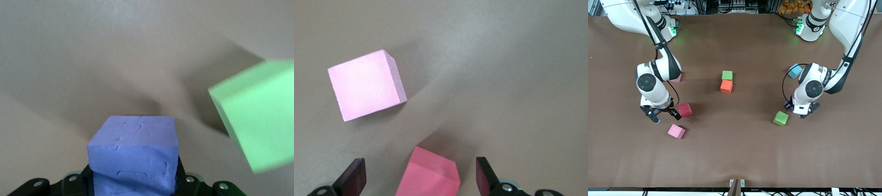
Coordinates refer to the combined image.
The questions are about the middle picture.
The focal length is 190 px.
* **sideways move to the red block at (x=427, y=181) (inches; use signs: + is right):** 0.2
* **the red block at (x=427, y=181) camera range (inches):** 7.8
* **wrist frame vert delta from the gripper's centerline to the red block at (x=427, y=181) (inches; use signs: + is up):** -1.5
